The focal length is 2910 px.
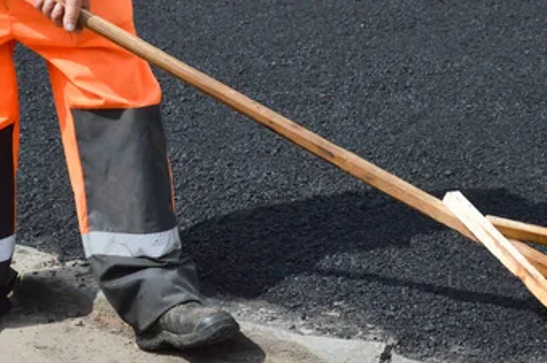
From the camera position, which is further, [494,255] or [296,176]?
[296,176]

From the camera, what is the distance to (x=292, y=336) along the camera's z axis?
8136mm

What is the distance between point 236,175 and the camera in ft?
33.6

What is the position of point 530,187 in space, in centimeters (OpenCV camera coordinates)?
(87, 2, 988)

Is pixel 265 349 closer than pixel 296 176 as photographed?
Yes

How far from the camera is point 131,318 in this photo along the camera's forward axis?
8.29m

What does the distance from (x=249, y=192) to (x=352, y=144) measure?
90cm

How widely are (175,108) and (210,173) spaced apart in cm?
133

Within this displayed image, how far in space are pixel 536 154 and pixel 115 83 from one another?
271cm

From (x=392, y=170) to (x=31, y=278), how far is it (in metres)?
1.79

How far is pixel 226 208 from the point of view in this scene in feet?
31.9

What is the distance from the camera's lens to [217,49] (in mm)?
12939

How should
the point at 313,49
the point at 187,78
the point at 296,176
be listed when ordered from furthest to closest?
1. the point at 313,49
2. the point at 296,176
3. the point at 187,78

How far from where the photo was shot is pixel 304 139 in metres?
8.06

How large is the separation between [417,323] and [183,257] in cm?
76

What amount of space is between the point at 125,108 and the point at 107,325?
806 millimetres

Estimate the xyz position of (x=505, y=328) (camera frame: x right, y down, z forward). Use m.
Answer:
(0.65, 0.41, 8.15)

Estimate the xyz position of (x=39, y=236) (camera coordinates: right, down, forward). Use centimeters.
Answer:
(-77, 18, 957)

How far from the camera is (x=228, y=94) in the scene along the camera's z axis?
8004mm

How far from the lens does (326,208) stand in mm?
9667

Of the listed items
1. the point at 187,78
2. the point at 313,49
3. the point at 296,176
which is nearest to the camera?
the point at 187,78

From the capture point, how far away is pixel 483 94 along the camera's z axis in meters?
11.7

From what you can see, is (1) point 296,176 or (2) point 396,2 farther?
(2) point 396,2
